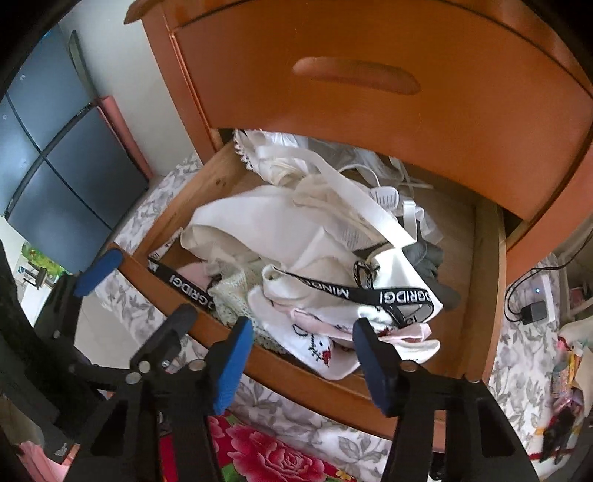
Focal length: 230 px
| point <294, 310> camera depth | 14.6 centimetres. |
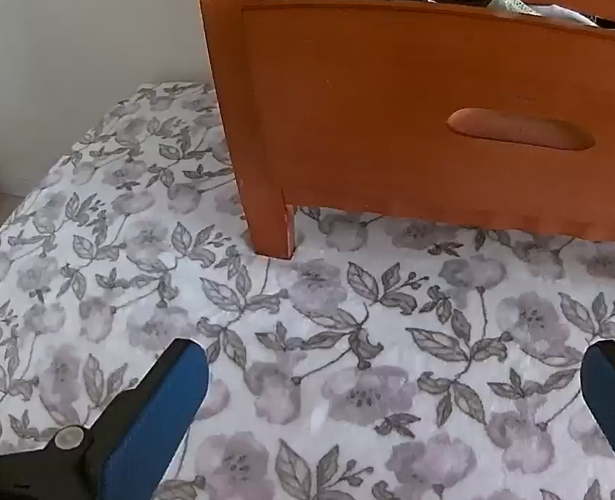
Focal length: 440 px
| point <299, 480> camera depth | 31.5 centimetres. |
